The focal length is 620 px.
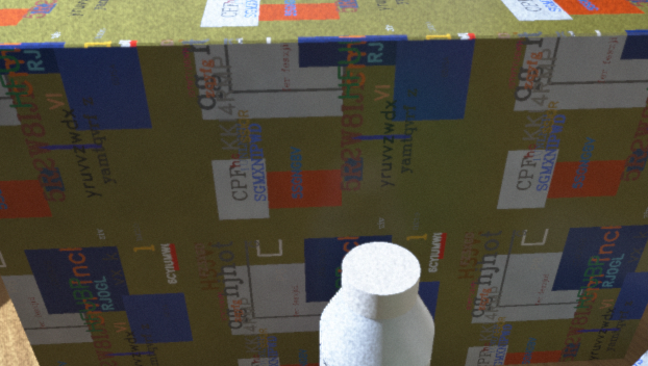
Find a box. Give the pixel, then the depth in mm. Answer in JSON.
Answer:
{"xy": [323, 142], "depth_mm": 243}

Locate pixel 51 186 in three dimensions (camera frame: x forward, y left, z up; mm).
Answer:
(247, 107, -2)

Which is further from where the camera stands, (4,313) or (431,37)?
(4,313)

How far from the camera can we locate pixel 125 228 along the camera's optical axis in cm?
26.0

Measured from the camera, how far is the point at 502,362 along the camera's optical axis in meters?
0.325

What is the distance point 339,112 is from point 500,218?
3.51 inches

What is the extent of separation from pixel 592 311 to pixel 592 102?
12.0 centimetres

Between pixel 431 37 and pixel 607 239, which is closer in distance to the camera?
pixel 431 37

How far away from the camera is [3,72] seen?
219 mm

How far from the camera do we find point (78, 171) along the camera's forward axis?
0.244 meters

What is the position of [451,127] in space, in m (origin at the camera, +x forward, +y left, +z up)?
(0.242, -0.050, 0.022)

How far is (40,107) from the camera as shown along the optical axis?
0.747ft

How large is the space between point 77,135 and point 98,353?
12.2cm

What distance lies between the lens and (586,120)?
0.244 m

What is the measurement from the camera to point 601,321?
0.311 m

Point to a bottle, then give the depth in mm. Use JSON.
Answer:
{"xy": [375, 356], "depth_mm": 236}

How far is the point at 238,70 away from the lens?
0.734 ft

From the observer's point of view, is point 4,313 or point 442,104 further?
point 4,313

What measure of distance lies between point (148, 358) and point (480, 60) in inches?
8.27
